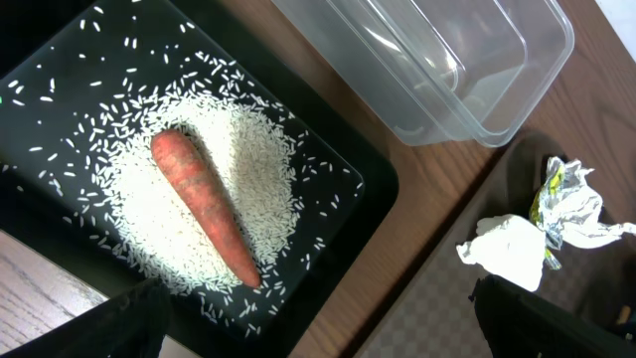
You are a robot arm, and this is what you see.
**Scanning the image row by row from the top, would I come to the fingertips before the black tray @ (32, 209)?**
No.

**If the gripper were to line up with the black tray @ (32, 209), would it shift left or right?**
Left.

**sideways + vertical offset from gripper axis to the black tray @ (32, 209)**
Left: 18.7 cm and down: 3.7 cm.

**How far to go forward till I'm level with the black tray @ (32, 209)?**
About 10.7 cm.

